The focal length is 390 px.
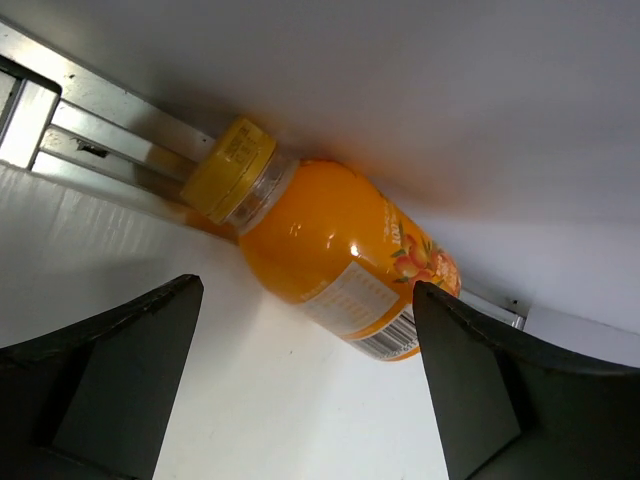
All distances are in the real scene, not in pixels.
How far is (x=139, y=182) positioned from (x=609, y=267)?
236mm

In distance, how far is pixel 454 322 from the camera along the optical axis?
0.103 metres

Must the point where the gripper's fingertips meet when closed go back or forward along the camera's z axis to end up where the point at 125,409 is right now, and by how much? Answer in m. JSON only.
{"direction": "back", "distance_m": 0.054}

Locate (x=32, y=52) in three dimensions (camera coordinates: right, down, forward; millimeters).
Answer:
(-95, -63, 128)

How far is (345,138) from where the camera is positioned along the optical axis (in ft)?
0.448

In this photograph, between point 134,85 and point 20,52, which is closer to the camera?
point 20,52

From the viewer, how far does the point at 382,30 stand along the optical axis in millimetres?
77

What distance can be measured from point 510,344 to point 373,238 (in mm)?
67

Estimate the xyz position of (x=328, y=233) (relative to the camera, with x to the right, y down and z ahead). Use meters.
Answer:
(0.003, -0.004, 0.139)

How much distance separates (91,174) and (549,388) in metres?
0.154

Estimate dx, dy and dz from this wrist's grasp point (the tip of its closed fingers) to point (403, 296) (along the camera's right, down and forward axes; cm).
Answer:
(3.8, 0.4, 0.2)

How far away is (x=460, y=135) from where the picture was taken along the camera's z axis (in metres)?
0.109

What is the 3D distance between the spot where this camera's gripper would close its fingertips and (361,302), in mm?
23

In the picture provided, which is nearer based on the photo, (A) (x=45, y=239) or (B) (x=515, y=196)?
(A) (x=45, y=239)

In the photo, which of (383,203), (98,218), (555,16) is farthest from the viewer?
(383,203)

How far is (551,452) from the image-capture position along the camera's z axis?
0.064 metres

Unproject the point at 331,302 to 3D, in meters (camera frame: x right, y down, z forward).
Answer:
(0.004, 0.022, 0.150)

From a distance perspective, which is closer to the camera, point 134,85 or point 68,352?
point 68,352

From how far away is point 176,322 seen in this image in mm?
129

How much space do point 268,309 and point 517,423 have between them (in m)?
0.140

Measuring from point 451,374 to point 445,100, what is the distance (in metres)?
0.071

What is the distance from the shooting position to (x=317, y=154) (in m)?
0.162

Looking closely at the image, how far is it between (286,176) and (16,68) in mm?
91

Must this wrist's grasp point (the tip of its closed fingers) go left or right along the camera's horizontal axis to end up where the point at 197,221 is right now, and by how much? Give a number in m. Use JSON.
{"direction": "left", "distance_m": 0.047}

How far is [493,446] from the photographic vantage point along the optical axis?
0.263ft

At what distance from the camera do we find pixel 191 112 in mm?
158

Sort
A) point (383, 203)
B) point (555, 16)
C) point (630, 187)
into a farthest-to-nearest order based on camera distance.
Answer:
point (383, 203) → point (630, 187) → point (555, 16)
